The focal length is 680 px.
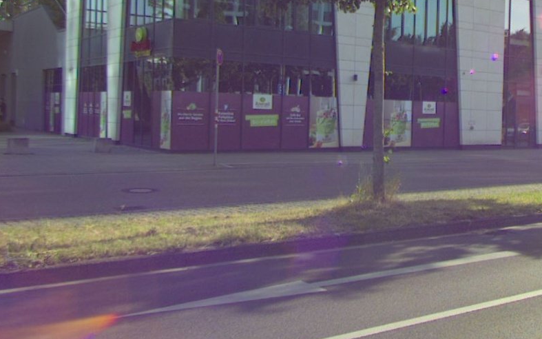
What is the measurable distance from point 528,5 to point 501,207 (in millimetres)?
25131

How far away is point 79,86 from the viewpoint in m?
31.9

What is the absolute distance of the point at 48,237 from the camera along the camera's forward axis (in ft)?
26.5

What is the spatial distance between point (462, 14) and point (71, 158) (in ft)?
57.2

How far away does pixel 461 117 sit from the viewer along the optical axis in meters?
29.5

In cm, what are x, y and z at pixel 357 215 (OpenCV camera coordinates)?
(126, 64, 980)

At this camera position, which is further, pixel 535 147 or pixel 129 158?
pixel 535 147

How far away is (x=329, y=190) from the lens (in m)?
15.3

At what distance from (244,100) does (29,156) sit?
7.08m

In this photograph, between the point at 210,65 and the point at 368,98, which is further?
the point at 368,98

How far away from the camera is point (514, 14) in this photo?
33.0 metres

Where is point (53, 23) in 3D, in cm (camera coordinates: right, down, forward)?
(-1039, -685, 3497)

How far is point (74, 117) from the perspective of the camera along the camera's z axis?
106 ft

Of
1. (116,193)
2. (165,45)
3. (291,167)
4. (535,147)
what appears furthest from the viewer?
(535,147)

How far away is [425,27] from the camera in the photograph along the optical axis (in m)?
28.1

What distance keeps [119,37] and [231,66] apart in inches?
209

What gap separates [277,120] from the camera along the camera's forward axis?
25.0m

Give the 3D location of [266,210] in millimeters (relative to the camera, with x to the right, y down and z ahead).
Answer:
(-45, 604, 10817)

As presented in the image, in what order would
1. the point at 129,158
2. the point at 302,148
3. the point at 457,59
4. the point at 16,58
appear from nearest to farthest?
1. the point at 129,158
2. the point at 302,148
3. the point at 457,59
4. the point at 16,58

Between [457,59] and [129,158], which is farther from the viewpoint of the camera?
[457,59]

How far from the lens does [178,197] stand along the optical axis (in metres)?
14.0

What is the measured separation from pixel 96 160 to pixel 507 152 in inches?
658

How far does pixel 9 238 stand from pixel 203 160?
13145mm
